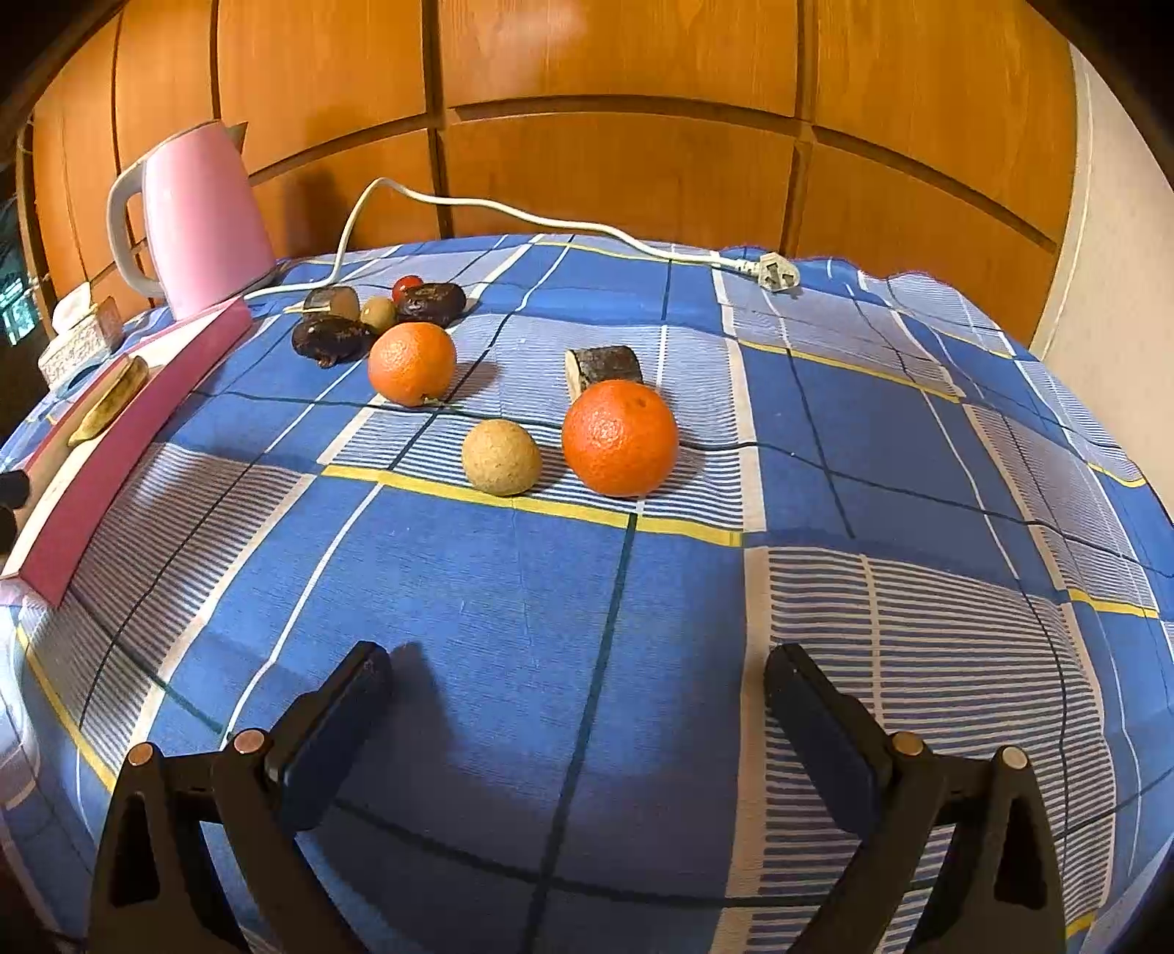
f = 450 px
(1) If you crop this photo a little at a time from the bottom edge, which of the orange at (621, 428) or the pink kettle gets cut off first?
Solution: the orange
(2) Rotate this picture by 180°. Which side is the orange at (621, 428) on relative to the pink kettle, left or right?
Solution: left
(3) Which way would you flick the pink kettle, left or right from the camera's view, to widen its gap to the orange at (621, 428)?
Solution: left
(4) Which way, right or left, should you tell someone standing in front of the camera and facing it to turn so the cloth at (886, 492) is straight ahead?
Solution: left
